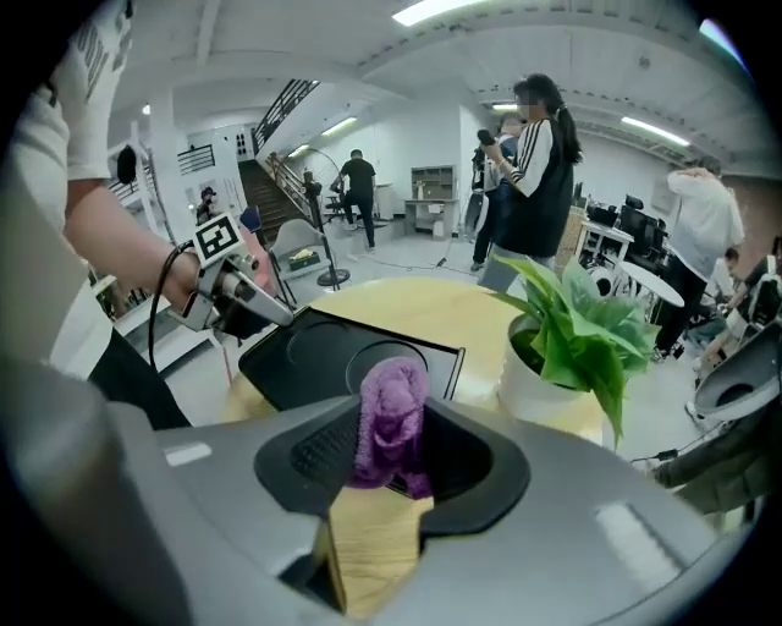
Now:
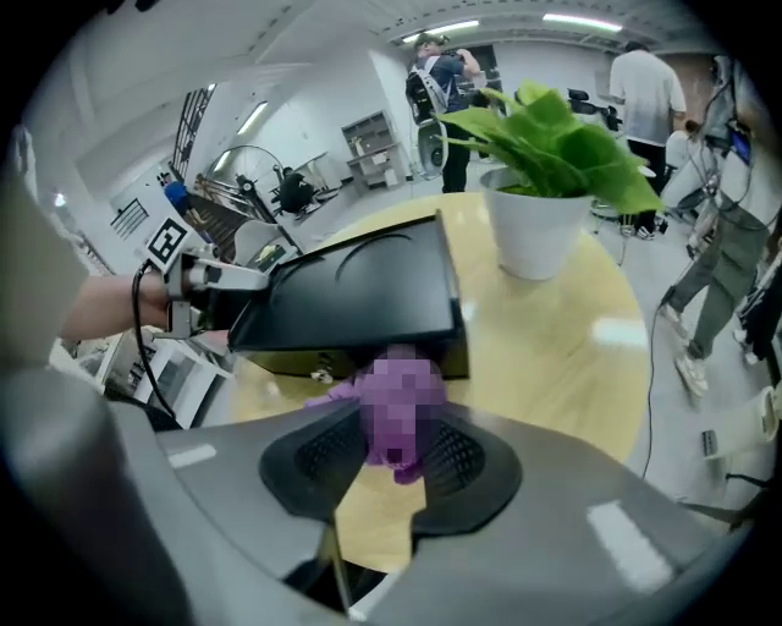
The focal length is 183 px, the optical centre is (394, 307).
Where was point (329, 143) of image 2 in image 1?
[396, 177]
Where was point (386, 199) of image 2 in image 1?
[426, 250]
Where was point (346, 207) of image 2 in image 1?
[389, 239]
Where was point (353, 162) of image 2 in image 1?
[411, 202]
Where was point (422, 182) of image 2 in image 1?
[464, 243]
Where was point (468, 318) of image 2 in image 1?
hidden
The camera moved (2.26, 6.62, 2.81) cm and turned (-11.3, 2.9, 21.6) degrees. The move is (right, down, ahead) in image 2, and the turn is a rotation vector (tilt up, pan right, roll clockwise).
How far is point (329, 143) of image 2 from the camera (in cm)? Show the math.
Same point in image 1: (396, 177)
Lens distortion: too large to triangulate
Depth ≈ 275.4 cm
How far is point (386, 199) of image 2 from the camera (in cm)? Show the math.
Same point in image 1: (426, 250)
Lens distortion: too large to triangulate
Depth ≈ 267.1 cm
